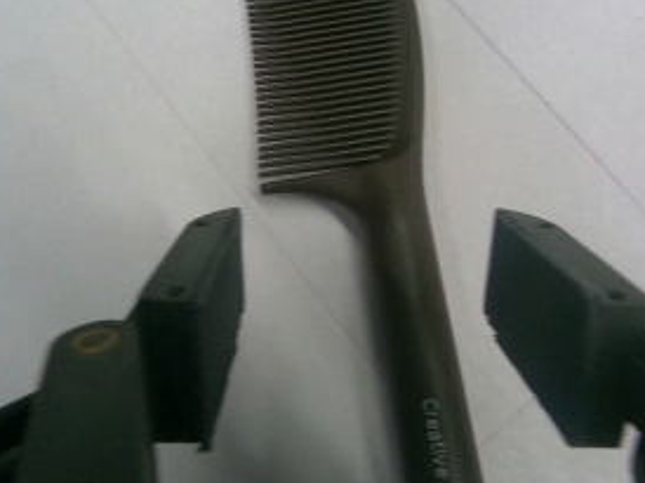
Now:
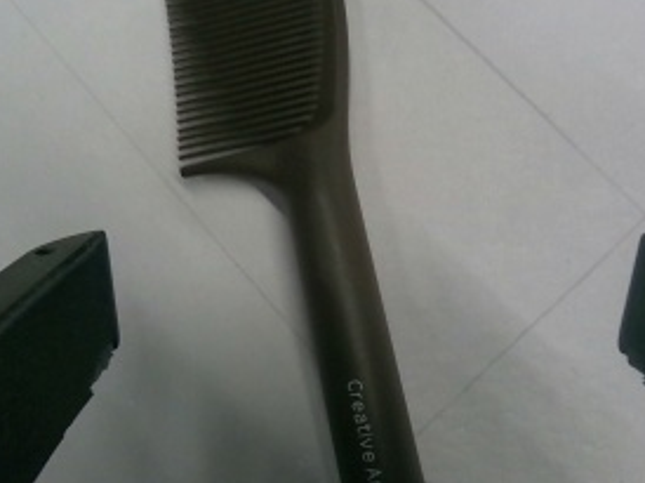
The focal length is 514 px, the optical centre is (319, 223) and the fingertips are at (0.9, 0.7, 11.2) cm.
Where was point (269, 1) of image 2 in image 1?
[352, 32]
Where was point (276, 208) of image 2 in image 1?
[349, 231]
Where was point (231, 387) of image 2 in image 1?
[296, 400]
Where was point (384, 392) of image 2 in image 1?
[455, 409]
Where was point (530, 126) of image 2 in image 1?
[586, 169]
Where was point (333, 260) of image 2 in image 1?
[409, 285]
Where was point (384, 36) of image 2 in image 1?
[455, 74]
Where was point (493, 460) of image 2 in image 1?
[542, 482]
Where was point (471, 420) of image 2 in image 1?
[523, 443]
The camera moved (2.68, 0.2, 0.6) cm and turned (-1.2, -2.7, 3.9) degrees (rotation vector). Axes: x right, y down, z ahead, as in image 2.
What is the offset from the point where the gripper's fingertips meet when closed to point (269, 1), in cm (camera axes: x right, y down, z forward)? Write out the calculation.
Match in image 1: (352, 32)
Lens distortion: small
Without the rotation = (352, 32) rotated by (1.2, 2.7, -3.9) degrees = (363, 16)
Shift in x = 363 − 269 = 94 px
Pixels from centre = 363 − 319 = 44 px
Depth = (focal length × move right − pixels from centre × move ahead) / shift = (514 × 2.68 − 44 × 0.6) / 94 = (1377.52 − 26.4) / 94 = 1351.12 / 94 = 14.4 cm
Right of the camera = (x − centre x) × depth / focal length = (269 − 319) × 14.4 / 514 = -1.4 cm
Down from the camera = (y − centre y) × depth / focal length = (1 − 223) × 14.4 / 514 = -6.2 cm
Offset = (right, down, depth) − fingertips = (-1.4, -6.2, 14.4) − (0.9, 0.7, 11.2) = (-2.3, -6.9, 3.2) cm
If I closed now, would that point be between the fingertips? no
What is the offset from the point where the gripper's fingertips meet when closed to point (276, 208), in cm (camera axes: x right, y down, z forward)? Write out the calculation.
Match in image 1: (349, 231)
Lens distortion: small
Without the rotation = (349, 231) rotated by (1.2, 2.7, -3.9) degrees = (373, 217)
Shift in x = 373 − 276 = 97 px
Pixels from centre = 373 − 319 = 54 px
Depth = (focal length × move right − pixels from centre × move ahead) / shift = (514 × 2.68 − 54 × 0.6) / 97 = (1377.52 − 32.4) / 97 = 1345.12 / 97 = 13.9 cm
Right of the camera = (x − centre x) × depth / focal length = (276 − 319) × 13.9 / 514 = -1.2 cm
Down from the camera = (y − centre y) × depth / focal length = (208 − 223) × 13.9 / 514 = -0.4 cm
Offset = (right, down, depth) − fingertips = (-1.2, -0.4, 13.9) − (0.9, 0.7, 11.2) = (-2.1, -1.1, 2.7) cm
If I closed now, would that point be between the fingertips? no
